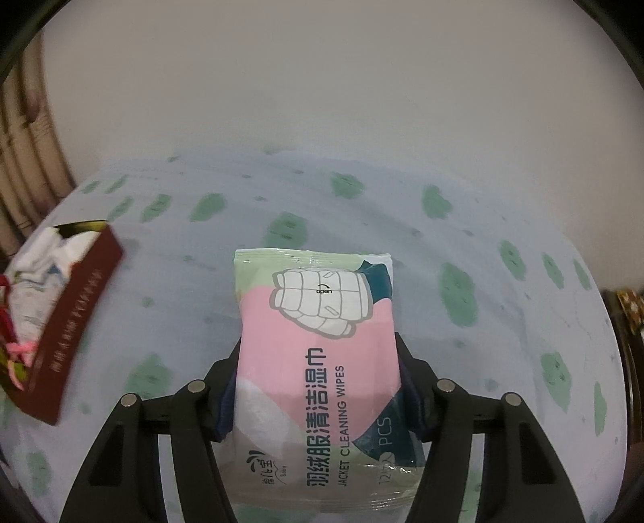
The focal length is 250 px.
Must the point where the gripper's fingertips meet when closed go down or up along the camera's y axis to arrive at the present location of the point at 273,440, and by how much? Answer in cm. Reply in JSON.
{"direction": "down", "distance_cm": 2.1}

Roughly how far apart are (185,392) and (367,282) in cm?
9.3

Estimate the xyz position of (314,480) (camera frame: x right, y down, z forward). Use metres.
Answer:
(-0.002, 0.072, 0.064)

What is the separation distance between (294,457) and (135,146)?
63.5cm

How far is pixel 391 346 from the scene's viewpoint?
97 millimetres

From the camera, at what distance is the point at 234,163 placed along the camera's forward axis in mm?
362

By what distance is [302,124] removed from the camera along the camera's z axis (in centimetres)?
33.4

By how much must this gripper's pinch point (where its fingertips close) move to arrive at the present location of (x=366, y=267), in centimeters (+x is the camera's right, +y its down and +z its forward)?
(2.3, -4.0, 0.2)

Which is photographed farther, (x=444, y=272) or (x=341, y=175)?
(x=341, y=175)

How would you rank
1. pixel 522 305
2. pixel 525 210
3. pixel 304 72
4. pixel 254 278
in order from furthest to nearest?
pixel 525 210 > pixel 304 72 > pixel 522 305 > pixel 254 278

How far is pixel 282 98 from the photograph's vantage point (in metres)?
0.30

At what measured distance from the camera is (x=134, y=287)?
20.7 cm

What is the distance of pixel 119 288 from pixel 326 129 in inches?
13.88

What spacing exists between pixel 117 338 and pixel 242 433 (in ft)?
0.62

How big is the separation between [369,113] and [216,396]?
0.37m

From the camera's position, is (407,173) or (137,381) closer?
(137,381)

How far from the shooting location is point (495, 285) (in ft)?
0.73

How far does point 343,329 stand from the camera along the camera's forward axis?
101mm

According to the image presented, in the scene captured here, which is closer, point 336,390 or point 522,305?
point 336,390

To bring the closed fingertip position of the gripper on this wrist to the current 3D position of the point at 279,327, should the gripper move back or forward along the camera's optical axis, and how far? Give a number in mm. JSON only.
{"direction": "back", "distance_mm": 30}

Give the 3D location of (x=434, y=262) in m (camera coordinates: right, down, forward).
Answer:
(0.119, -0.012, 0.240)

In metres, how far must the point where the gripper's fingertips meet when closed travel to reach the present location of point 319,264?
0.04

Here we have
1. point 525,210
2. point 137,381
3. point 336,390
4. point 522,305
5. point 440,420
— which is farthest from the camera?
point 525,210

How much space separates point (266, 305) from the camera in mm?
106

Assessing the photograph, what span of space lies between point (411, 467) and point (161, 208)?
386mm

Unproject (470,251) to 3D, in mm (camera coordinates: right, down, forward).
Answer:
(176, -26, 253)

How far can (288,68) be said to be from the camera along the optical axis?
26.6 centimetres
